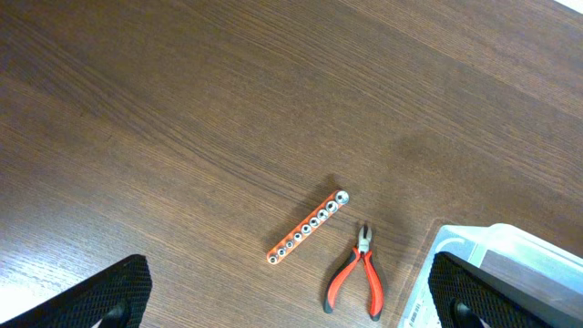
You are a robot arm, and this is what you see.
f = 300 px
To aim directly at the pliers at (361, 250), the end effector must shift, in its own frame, down.
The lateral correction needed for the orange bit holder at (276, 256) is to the left.
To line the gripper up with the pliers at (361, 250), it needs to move 8.3 centimetres right.
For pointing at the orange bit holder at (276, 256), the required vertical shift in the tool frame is down.
